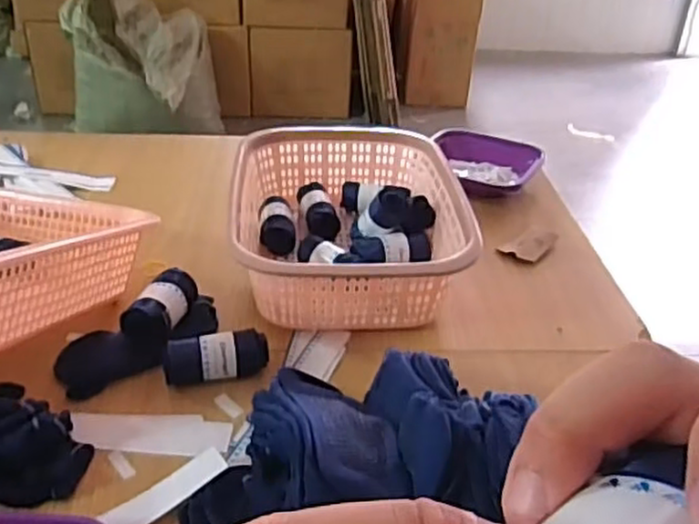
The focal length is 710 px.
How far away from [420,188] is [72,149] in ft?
1.950

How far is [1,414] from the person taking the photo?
60.2cm

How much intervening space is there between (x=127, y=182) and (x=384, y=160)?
408 millimetres

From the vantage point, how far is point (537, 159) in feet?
3.646

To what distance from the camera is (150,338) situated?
731 mm

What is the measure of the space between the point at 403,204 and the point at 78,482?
1.575ft

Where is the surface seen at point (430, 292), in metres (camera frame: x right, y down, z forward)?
(0.086, 0.033, 0.763)

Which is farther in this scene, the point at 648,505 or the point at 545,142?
the point at 545,142

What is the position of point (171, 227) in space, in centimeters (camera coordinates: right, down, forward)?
(-24.8, -4.7, 99.2)

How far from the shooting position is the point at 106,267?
76.0 cm

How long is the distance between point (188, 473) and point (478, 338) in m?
0.363

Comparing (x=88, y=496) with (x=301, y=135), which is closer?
(x=88, y=496)

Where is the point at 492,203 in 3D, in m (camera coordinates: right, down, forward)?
(0.215, -0.088, 1.074)

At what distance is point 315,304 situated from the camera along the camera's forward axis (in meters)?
0.754

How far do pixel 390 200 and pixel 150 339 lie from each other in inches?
12.91

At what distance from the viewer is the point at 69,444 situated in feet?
2.061

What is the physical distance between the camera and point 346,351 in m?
0.767

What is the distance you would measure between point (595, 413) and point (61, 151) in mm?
1161

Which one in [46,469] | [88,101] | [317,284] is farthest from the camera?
[88,101]

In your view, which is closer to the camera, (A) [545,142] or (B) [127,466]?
(B) [127,466]

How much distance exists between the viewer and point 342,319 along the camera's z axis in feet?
2.525

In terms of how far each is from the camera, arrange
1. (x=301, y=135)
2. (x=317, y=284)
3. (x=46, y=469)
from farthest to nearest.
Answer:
(x=301, y=135), (x=317, y=284), (x=46, y=469)

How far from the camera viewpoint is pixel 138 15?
2.729 meters
